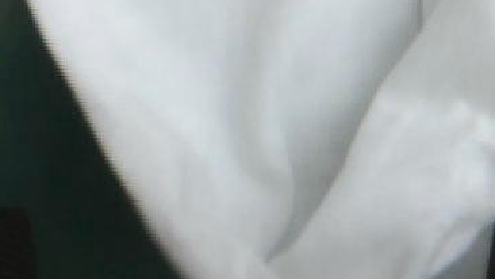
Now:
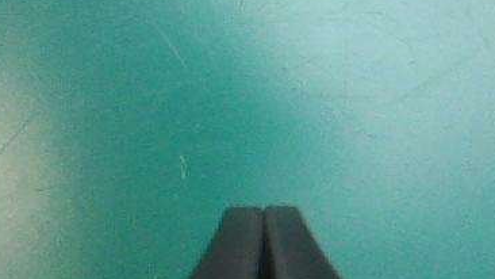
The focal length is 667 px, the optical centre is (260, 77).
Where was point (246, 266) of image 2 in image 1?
on the gripper
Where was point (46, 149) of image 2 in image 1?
out of view
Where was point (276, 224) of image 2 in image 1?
on the gripper
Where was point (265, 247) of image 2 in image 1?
on the gripper
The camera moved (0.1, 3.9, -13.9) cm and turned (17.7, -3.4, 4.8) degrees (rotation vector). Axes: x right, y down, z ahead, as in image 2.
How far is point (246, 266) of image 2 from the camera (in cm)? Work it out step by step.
Match in image 1: it moves with the camera, so can't triangulate
Depth: about 9.4 cm
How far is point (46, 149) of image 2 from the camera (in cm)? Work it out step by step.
Match in image 1: out of view, so can't triangulate
Depth: about 25.8 cm
